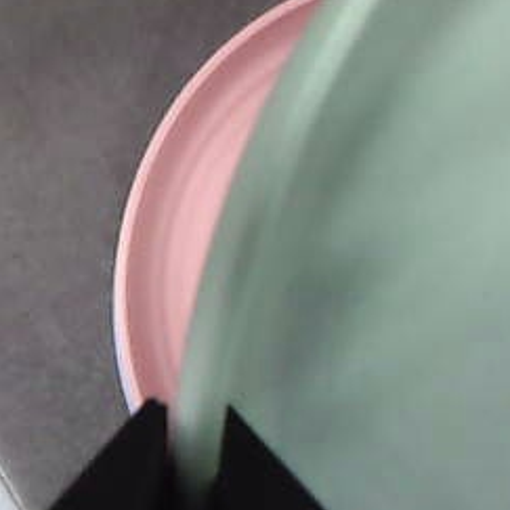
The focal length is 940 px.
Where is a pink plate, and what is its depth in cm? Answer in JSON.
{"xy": [189, 164], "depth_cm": 28.8}
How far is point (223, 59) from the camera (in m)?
0.279
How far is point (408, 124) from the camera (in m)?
0.123
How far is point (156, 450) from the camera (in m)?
0.106
